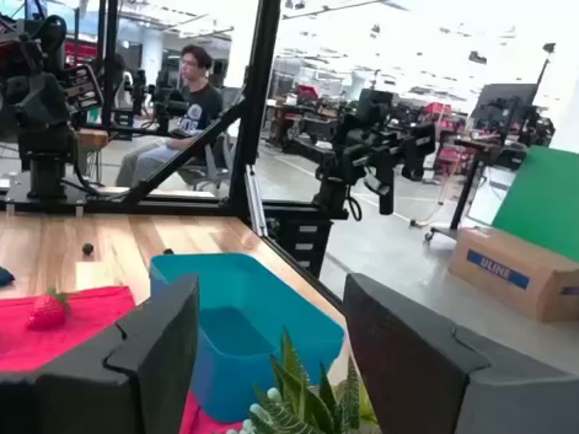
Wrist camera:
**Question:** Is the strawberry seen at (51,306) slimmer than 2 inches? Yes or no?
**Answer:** yes

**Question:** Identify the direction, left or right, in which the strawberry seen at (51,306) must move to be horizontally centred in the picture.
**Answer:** right

